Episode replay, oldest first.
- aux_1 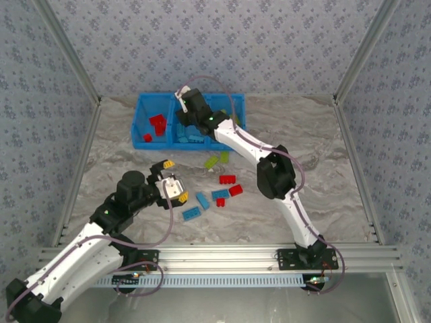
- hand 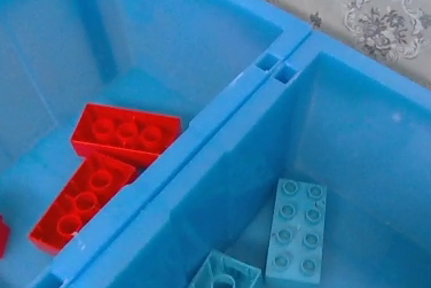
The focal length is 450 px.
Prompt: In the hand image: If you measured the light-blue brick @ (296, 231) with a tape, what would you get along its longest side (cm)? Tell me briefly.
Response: Estimated 6.6 centimetres.

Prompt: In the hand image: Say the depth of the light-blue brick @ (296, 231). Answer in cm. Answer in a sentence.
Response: It's roughly 27.0 centimetres from the lens.

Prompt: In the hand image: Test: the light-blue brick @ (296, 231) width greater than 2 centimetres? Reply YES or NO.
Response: YES

